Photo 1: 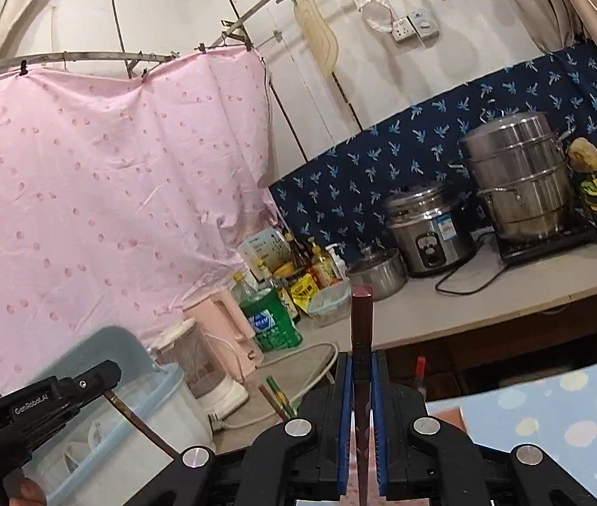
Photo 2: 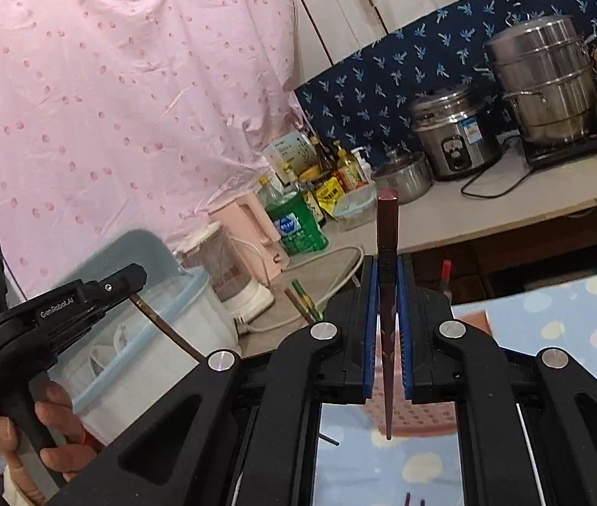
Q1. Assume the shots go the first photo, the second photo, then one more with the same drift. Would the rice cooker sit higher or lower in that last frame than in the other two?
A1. higher

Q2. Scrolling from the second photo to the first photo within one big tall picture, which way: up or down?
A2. up

